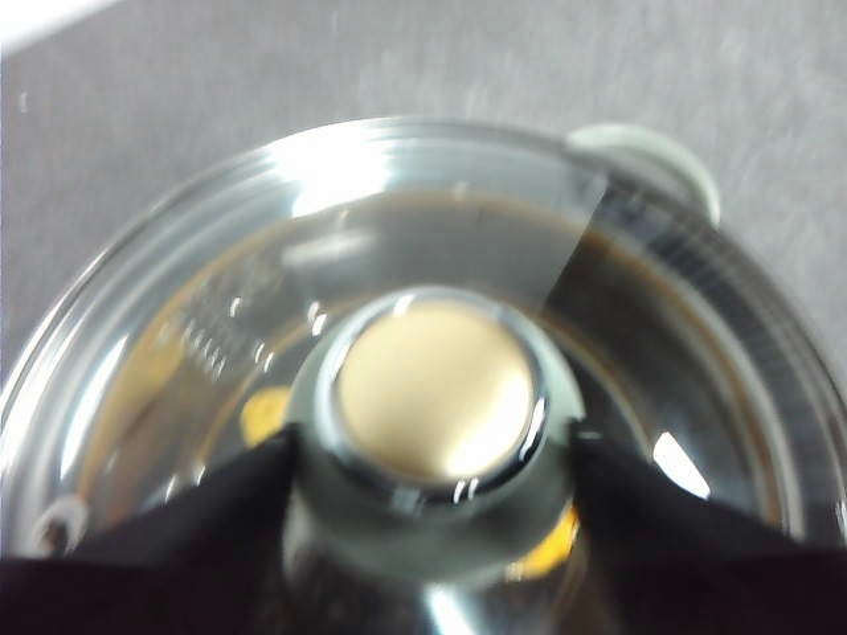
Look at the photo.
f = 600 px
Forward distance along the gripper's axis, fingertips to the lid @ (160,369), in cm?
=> 6.2
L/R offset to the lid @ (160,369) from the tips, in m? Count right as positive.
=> -0.088
